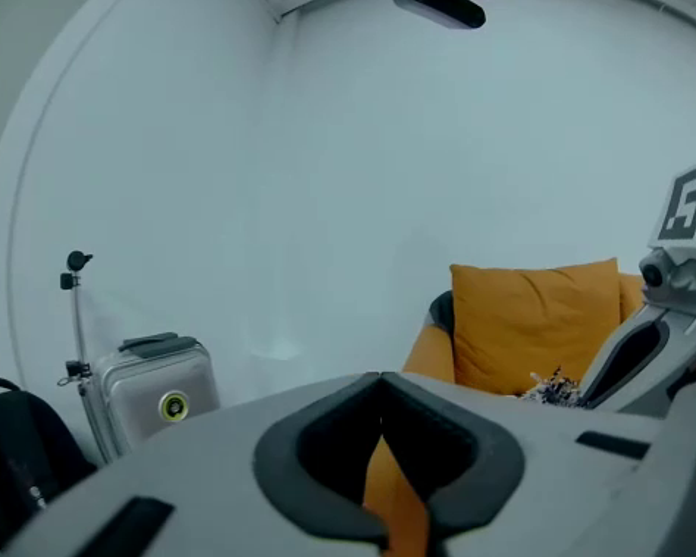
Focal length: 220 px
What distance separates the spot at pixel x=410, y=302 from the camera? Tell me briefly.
0.785m, roughly.
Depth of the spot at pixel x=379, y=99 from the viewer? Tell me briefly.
Roughly 0.801m from the viewpoint.
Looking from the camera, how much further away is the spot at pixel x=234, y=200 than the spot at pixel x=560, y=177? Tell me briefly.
I'd say 0.407m.
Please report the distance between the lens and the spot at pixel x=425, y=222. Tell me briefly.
That's 0.755m.
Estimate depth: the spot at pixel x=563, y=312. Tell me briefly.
Close to 0.407m.
